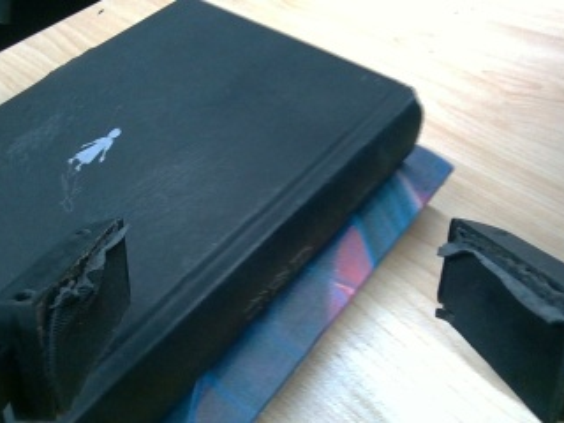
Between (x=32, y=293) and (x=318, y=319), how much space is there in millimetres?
104

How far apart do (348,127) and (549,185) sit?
0.434 feet

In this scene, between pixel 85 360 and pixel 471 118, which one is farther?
pixel 471 118

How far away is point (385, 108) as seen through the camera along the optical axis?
0.155m

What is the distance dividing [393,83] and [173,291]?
4.74 inches

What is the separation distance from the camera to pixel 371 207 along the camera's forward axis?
0.564 ft

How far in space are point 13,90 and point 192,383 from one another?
302 millimetres

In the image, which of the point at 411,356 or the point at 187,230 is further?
the point at 411,356

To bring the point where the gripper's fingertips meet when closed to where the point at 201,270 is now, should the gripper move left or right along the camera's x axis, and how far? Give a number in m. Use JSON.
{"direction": "left", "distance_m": 0.025}

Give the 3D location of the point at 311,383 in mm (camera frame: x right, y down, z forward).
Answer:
(12, 71, 159)

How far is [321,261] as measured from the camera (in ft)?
0.515

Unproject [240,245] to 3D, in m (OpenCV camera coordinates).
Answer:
(-0.014, 0.011, 0.124)

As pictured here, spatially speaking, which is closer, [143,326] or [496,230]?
[496,230]

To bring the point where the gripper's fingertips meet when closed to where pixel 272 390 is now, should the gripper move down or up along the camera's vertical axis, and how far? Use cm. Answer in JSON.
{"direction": "down", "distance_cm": 5.4}

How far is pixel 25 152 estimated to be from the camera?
0.148m

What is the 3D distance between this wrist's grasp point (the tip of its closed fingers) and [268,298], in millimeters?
39

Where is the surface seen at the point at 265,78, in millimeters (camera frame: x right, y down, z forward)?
(-8, -59, 169)

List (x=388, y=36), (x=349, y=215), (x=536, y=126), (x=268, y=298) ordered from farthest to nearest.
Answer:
1. (x=388, y=36)
2. (x=536, y=126)
3. (x=349, y=215)
4. (x=268, y=298)

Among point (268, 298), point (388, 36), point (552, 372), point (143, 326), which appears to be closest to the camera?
point (552, 372)

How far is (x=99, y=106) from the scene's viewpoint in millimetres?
164

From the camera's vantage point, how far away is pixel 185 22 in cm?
19.8

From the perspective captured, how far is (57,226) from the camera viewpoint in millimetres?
118

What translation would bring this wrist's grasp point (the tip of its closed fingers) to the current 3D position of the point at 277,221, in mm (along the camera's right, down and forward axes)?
(-1, -3, 16)

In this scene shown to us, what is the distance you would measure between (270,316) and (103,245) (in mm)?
80

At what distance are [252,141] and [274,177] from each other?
1.9 centimetres

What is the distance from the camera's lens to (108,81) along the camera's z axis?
6.80 inches

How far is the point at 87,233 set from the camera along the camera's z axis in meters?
0.078
